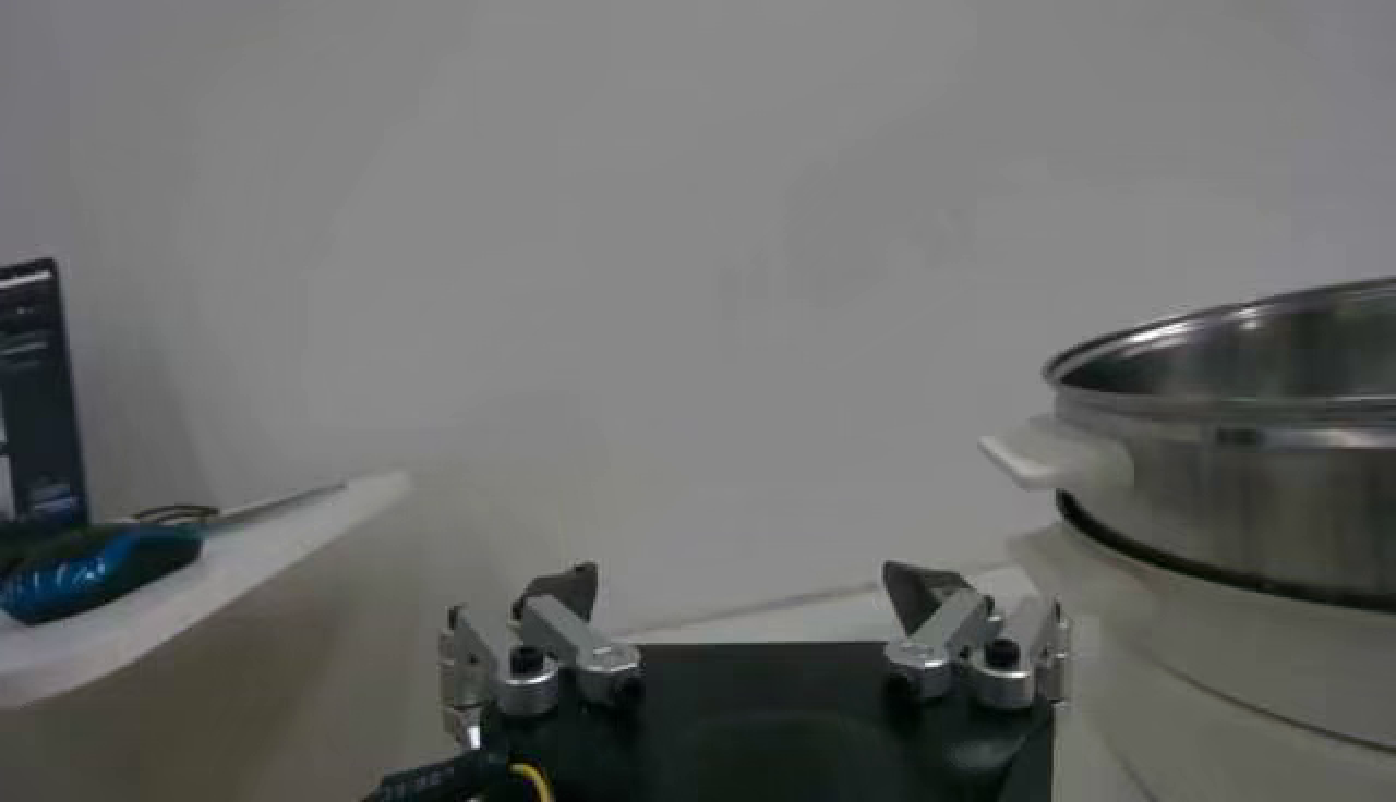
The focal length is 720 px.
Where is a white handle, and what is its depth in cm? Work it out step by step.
Location: (1054, 454)
Edge pixels: (982, 450), (1128, 457)
Size in the image = √((1128 - 982)² + (457 - 450)²) = 146 px
Actual size ≈ 6.9 cm
Distance = focal length × actual size / size in the image = 720 × 6.9 / 146 = 34.0 cm
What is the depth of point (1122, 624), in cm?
33.4
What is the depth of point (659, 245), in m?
0.65
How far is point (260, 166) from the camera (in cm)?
66.4
